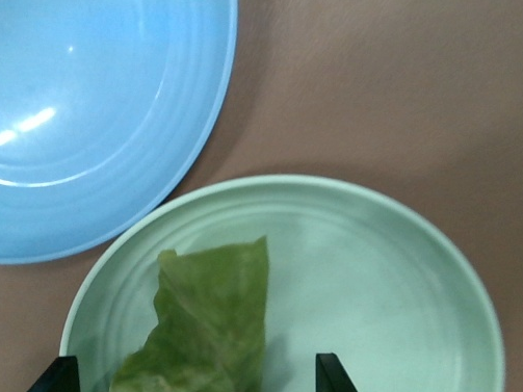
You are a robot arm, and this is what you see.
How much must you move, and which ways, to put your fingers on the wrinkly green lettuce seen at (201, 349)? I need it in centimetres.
right: 0.1, up: 0.3, forward: 0.4
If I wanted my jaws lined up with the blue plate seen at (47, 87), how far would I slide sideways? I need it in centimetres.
left: 6.7
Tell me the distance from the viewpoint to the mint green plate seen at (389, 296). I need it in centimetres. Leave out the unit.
18.4
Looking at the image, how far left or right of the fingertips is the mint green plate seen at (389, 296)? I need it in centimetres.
right: 8.6
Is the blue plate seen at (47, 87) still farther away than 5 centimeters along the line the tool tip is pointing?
No.
